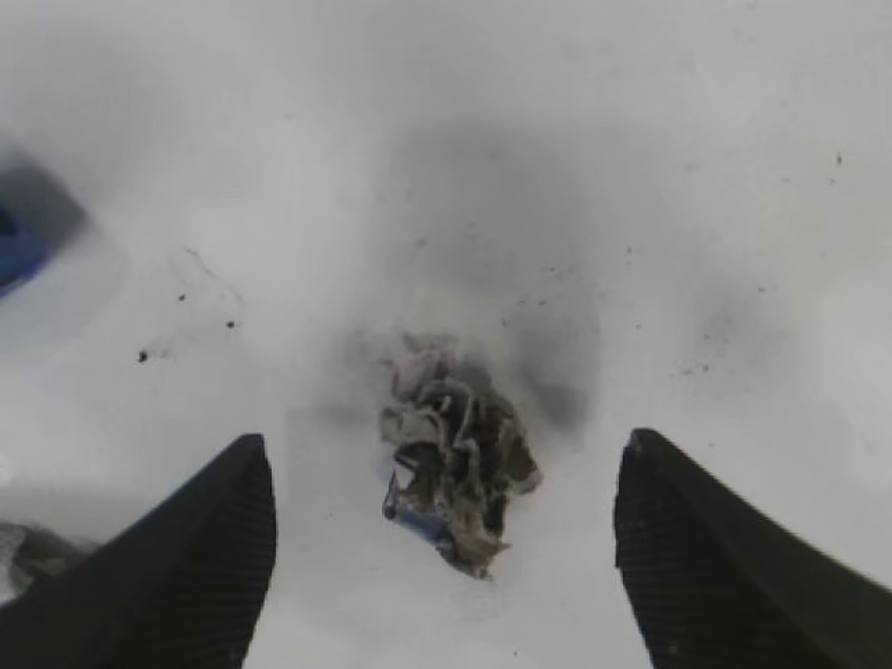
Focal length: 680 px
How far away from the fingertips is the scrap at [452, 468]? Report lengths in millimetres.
4 millimetres
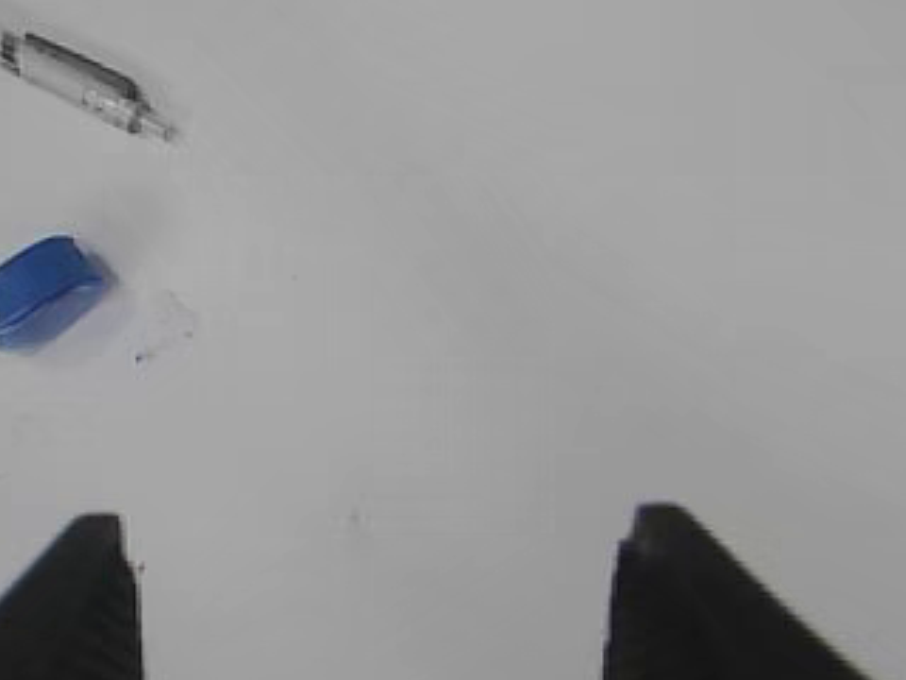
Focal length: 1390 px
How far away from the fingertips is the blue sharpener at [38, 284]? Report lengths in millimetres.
307 millimetres
